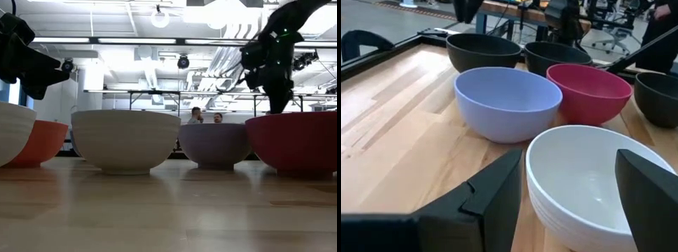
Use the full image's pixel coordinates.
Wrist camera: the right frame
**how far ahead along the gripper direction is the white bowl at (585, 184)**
0.180 m

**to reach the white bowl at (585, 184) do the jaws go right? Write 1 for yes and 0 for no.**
1

